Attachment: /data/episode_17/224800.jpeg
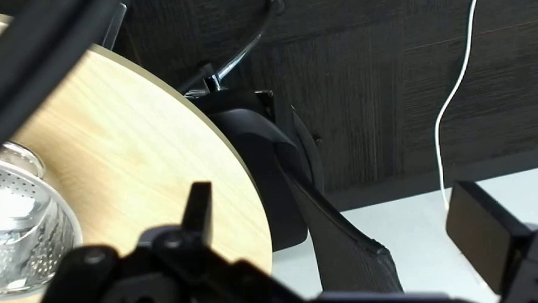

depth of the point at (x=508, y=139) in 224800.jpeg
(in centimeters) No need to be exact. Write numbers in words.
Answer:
one hundred sixty-five centimetres
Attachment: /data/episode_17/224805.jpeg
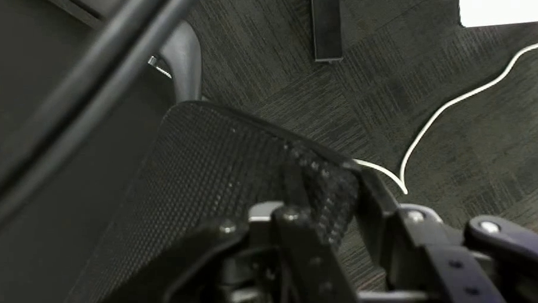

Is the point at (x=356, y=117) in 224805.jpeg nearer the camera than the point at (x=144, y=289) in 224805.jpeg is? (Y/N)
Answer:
N
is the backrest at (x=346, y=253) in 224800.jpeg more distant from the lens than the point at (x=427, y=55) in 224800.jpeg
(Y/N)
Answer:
N
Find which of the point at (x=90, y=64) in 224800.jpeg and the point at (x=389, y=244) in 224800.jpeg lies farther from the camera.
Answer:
the point at (x=389, y=244) in 224800.jpeg
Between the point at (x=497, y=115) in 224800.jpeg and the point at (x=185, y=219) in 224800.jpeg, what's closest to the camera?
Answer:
the point at (x=185, y=219) in 224800.jpeg
